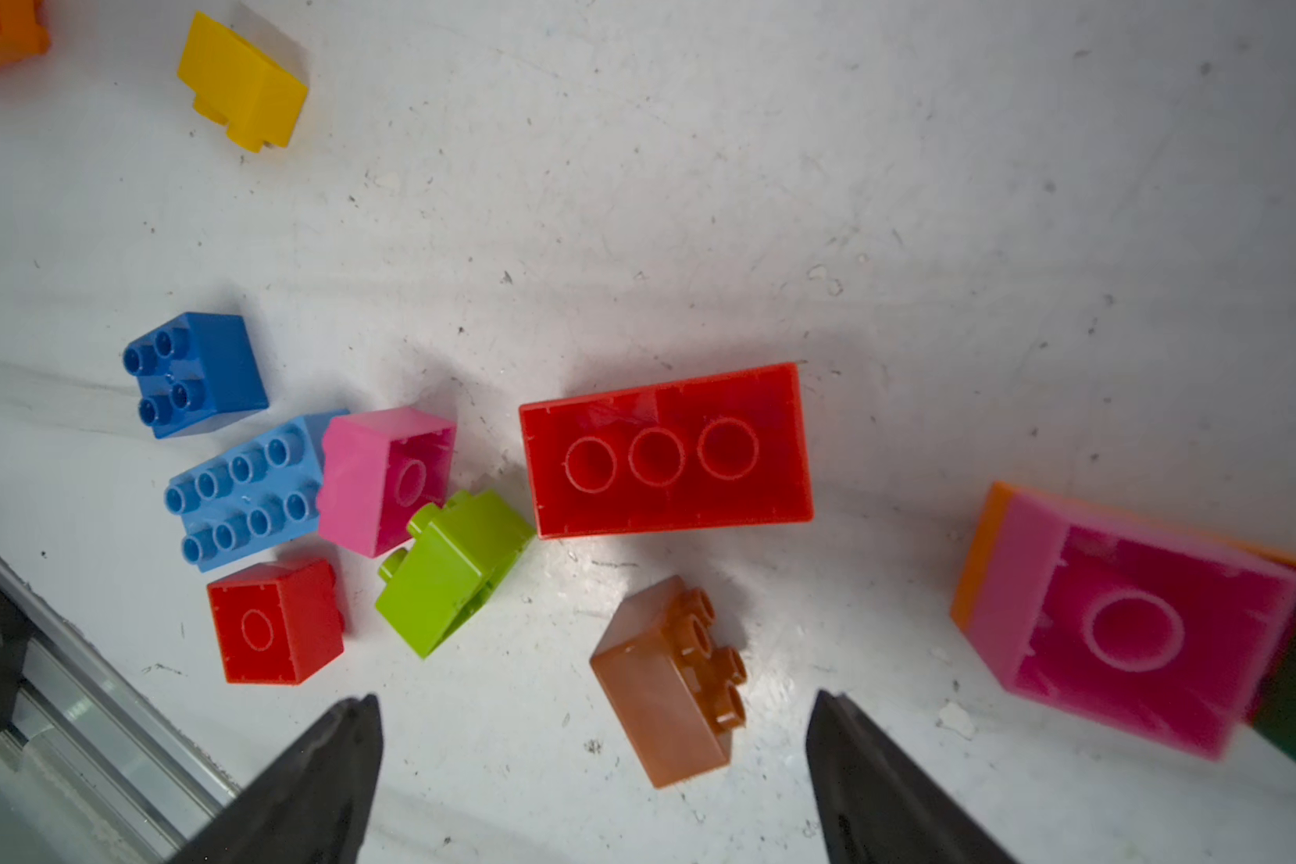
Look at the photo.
Suppose the picture is mirrored top-to-bottom. Is the brown lego brick at (672, 680) then to the right or left of the lime green lego brick at (444, 579)? Right.
Seen from the camera, does reaching the yellow lego brick at (251, 98) from its right put the hand between the brown lego brick at (672, 680) and the yellow lego brick at (251, 98)? Yes.
Camera's view: is rightward or leftward the way to push the red plastic lego brick at (678, 455) so it ends up touching the lime green lego brick at (444, 579)? Leftward.
A curtain is lowered over the photo from its top edge. Which of the yellow lego brick at (251, 98) or the lime green lego brick at (444, 579) gets covered first? The yellow lego brick.
If someone at the camera is told to take the leftmost of the two, which do they pick, the yellow lego brick at (251, 98) or the red plastic lego brick at (678, 455)? The yellow lego brick.
Taking the top-left corner as the origin, which would have the minimum y pixel coordinate, the red plastic lego brick at (678, 455) or the brown lego brick at (672, 680)? The red plastic lego brick.
